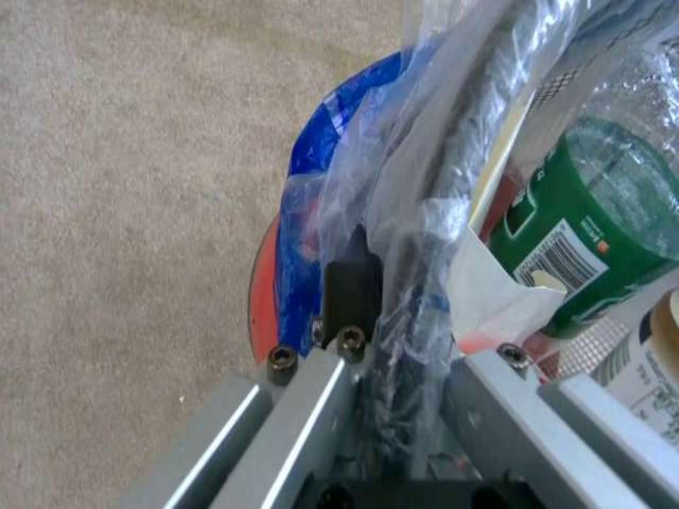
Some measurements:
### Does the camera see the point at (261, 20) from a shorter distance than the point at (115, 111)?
No.

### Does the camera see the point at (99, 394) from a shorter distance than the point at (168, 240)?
Yes.

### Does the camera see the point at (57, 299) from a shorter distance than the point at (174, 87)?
Yes.

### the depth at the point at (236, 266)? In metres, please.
0.471 meters.

